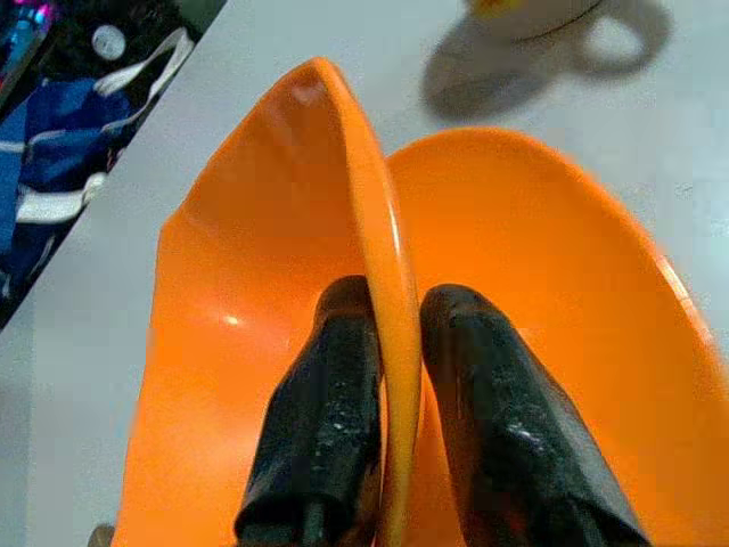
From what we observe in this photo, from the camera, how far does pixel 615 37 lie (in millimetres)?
161

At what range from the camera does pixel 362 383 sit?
0.06 m

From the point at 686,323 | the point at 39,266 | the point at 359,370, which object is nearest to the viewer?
the point at 359,370

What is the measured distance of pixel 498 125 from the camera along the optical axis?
17.5 centimetres

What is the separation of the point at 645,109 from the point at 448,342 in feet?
0.38

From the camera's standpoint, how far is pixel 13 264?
0.60 meters

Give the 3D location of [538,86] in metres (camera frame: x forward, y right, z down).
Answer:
(0.173, 0.065, -0.068)

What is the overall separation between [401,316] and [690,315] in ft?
0.22

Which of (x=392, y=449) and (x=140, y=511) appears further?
(x=140, y=511)

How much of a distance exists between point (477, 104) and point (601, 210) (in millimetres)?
86

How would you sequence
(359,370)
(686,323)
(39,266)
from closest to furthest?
(359,370), (686,323), (39,266)

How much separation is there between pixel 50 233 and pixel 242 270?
0.54 meters

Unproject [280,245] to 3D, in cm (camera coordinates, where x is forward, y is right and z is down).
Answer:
(17.9, -3.3, -0.8)

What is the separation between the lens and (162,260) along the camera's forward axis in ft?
0.65

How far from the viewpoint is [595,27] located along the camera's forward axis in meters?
0.17

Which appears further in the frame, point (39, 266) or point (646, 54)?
point (39, 266)

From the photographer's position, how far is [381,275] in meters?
0.07

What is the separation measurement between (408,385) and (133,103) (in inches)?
28.42

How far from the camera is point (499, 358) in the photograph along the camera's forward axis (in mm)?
67

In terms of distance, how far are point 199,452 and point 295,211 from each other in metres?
0.10

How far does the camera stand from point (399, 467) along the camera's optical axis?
68mm

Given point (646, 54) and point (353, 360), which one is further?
point (646, 54)

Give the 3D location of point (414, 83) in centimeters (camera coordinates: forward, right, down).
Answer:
(22.3, 2.3, -8.9)
